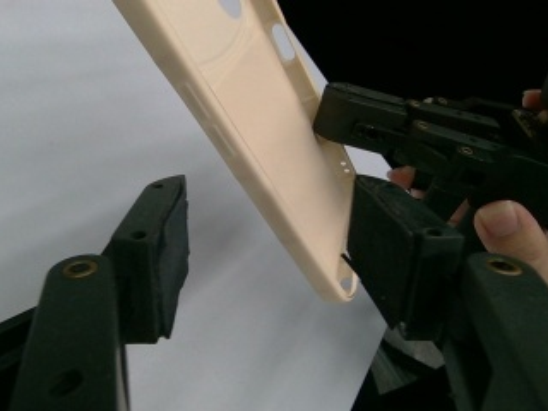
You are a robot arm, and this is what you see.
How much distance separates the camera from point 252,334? 24.5 cm
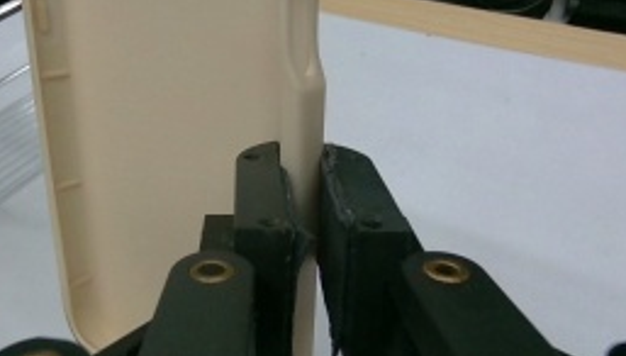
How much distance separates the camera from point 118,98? 11.6 cm
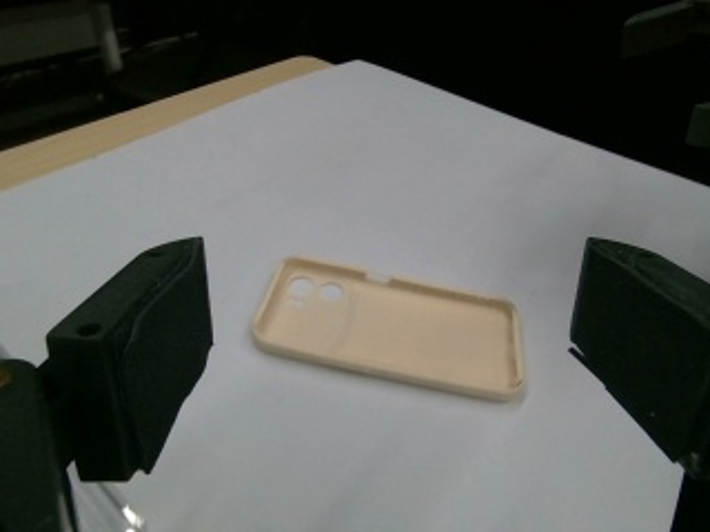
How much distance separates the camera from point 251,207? 40.2 cm
